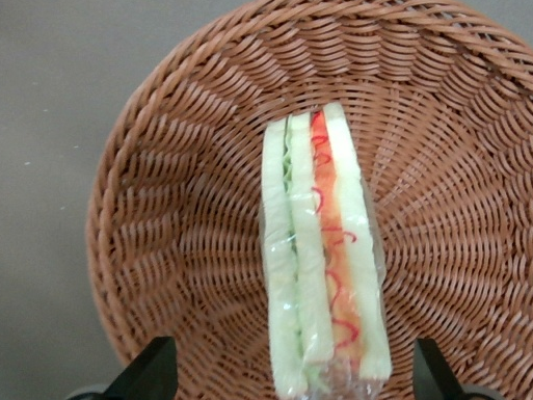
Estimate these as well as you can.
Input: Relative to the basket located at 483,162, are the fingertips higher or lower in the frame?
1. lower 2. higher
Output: 1. lower
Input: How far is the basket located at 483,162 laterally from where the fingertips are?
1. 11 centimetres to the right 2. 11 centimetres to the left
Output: 1. 11 centimetres to the right
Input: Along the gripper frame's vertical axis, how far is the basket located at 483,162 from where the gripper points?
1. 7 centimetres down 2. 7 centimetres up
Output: 2. 7 centimetres up
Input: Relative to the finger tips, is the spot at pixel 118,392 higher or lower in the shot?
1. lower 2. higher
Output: 1. lower
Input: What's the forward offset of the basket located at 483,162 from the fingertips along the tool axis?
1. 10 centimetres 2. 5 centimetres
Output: 1. 10 centimetres
